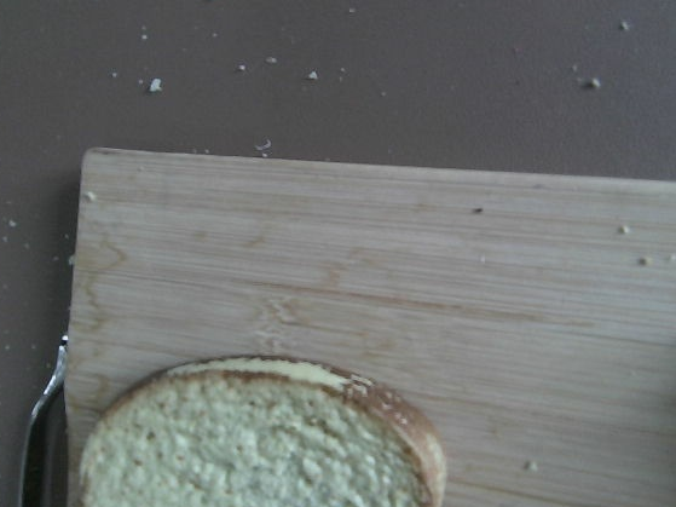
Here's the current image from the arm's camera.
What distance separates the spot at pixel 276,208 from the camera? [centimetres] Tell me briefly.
About 17.1 centimeters.
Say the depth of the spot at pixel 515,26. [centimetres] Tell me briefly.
Maybe 17.3 centimeters.
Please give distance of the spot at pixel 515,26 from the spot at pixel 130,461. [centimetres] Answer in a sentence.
My estimate is 17.3 centimeters.
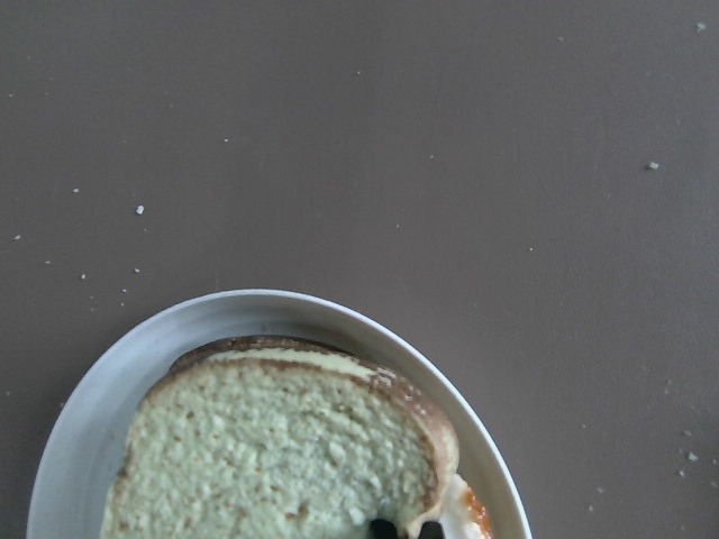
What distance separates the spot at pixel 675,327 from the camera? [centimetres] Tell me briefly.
About 18.5 centimeters.
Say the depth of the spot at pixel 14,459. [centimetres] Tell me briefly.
Maybe 25.5 centimeters.
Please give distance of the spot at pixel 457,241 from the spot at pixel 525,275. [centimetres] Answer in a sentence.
My estimate is 2.9 centimeters.
